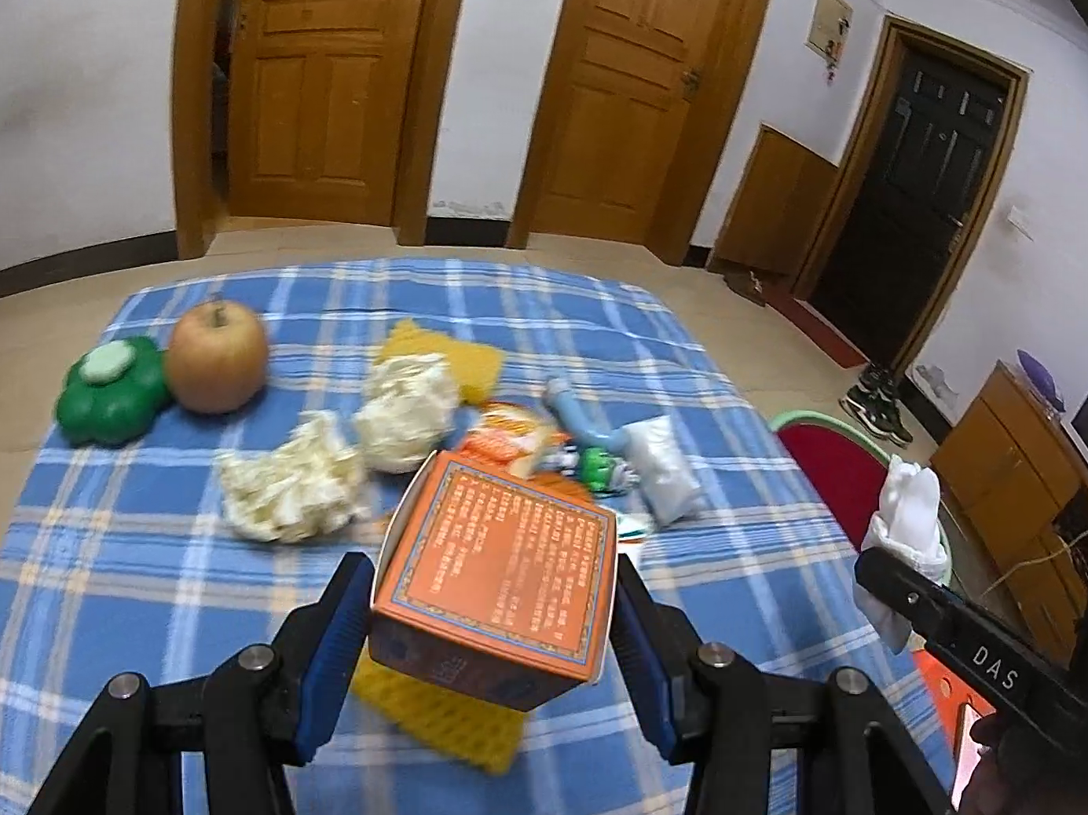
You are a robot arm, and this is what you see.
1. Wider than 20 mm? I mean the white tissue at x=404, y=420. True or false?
true
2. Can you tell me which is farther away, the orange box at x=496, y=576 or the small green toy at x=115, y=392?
the small green toy
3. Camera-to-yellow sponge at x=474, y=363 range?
320 mm
